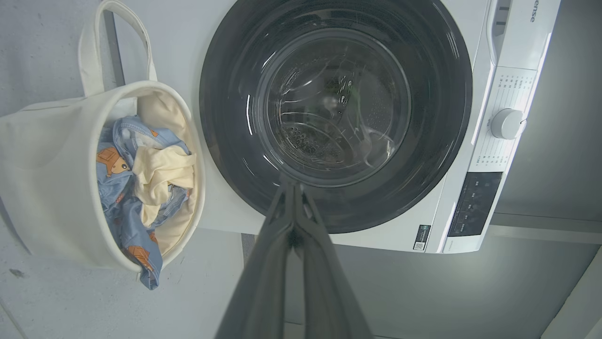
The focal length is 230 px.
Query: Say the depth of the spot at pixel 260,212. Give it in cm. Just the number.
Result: 49.7
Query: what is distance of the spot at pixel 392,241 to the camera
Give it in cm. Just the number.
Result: 51.5
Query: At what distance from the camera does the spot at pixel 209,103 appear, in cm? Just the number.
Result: 44.4
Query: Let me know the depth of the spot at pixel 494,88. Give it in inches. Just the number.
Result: 15.0
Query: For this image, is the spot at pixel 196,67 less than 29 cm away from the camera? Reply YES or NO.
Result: NO.
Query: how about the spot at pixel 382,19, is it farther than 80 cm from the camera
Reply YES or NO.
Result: NO.
